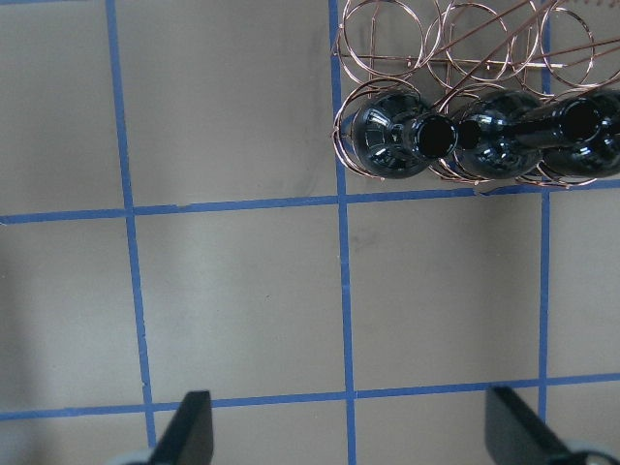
The bottle at (399,138) is positioned to the gripper's right.
The TCP, moving up or down in the tool frame to center on the bottle at (399,138), needs to go 105 mm up.
The bottle at (399,138) lies ahead of the gripper tips, along the gripper axis, by 159 mm.
